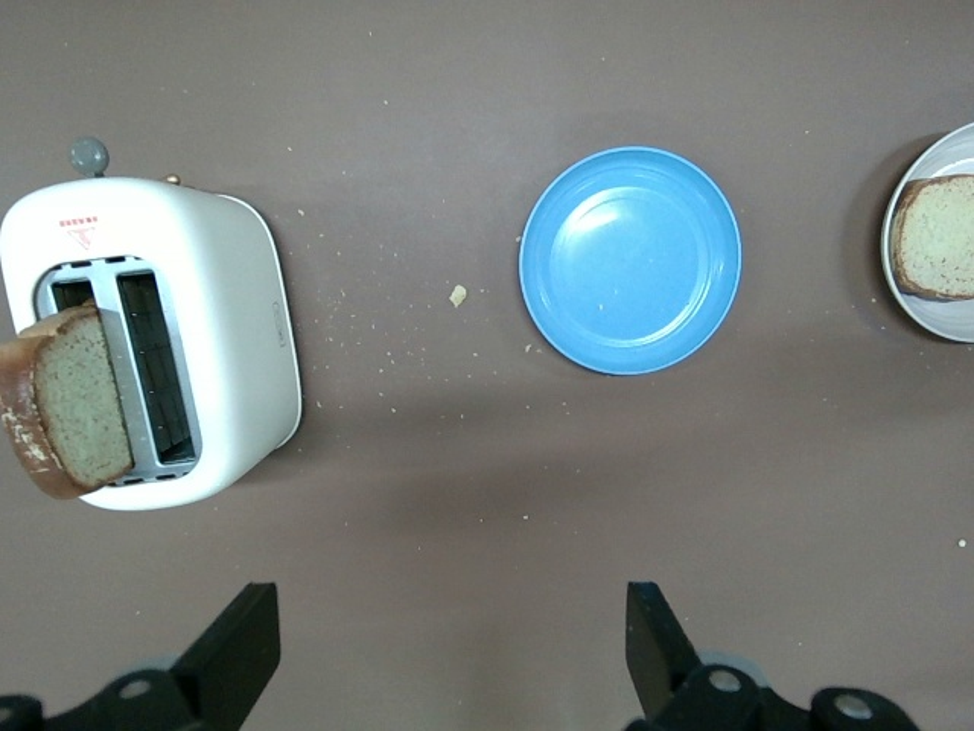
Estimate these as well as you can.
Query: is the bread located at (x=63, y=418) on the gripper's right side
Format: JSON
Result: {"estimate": false}
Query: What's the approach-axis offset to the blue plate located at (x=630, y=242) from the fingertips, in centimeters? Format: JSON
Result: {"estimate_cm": 38.3}
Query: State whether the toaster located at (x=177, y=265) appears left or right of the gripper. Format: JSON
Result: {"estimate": "left"}
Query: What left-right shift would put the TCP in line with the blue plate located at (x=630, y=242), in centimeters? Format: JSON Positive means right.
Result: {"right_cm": 13.5}
